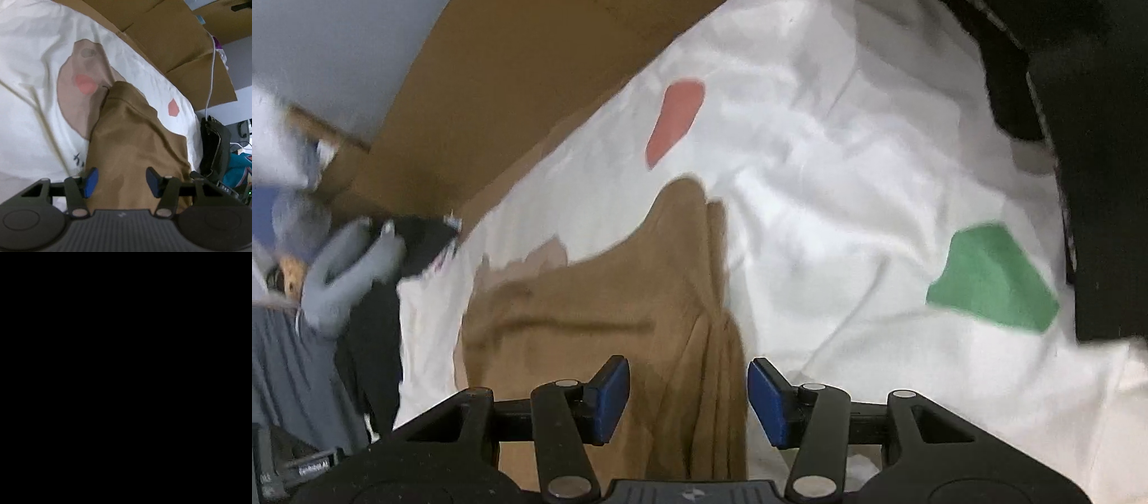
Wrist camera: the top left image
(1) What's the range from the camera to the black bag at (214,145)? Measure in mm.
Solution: 414
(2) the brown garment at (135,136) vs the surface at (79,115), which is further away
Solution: brown garment at (135,136)
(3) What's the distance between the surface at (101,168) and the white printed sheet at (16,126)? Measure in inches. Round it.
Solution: 5
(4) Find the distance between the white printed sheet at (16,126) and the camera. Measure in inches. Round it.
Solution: 5
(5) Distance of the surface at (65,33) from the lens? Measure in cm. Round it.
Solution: 19
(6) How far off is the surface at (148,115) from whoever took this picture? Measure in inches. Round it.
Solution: 10
